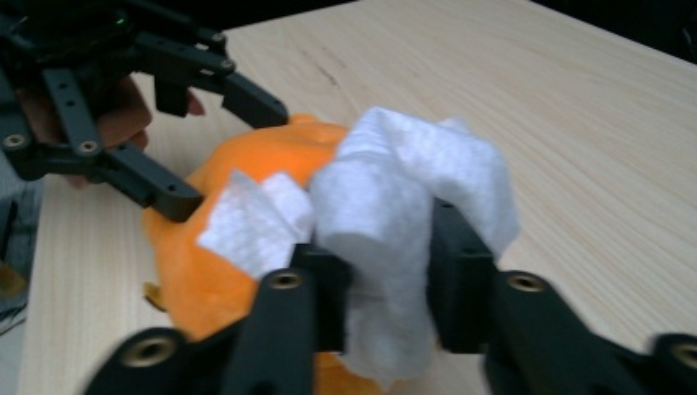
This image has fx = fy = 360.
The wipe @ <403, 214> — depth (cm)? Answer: 7.7cm
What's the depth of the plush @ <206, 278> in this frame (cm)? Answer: 10.4cm
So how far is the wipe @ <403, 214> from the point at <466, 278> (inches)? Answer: 0.7in
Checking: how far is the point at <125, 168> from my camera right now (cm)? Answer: 14.3cm
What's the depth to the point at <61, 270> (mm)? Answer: 221mm
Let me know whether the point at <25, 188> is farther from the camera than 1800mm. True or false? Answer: false
